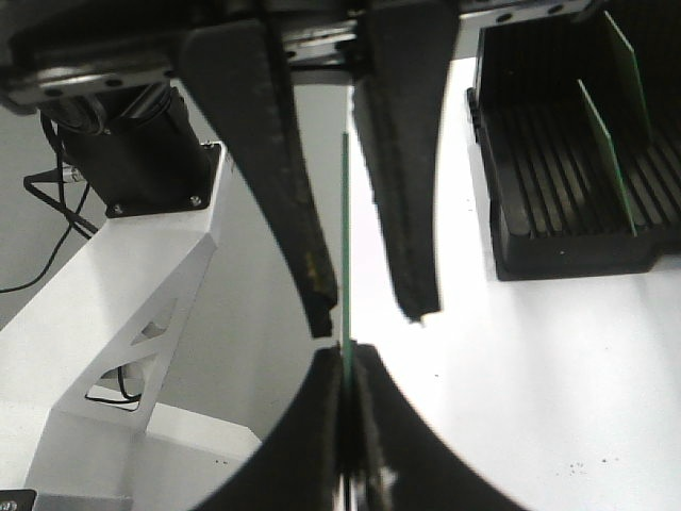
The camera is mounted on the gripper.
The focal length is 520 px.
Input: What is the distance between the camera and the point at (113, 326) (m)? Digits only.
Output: 0.44
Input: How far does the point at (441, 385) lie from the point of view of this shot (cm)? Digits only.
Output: 32
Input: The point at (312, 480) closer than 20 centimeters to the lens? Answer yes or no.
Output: yes
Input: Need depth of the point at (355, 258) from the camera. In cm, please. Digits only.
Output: 39
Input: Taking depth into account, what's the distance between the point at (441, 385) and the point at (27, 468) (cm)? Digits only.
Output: 34
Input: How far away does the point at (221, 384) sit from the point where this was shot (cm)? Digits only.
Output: 117
